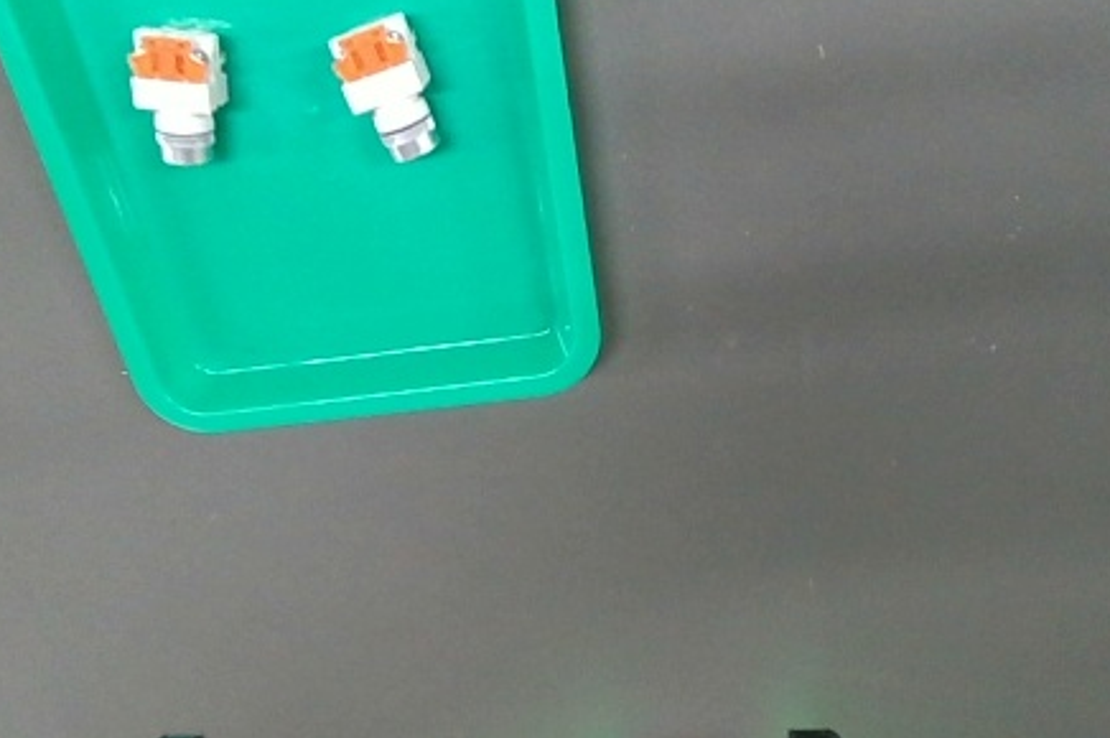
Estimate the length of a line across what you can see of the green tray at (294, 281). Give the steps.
Physical size: about 26.2 cm
Opposite edges: (31, 126), (560, 55)
Apparent size = sqrt((560 - 31)^2 + (126 - 55)^2) = 534 px
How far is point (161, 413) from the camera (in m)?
0.563
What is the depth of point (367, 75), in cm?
46.3
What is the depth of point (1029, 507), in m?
0.610
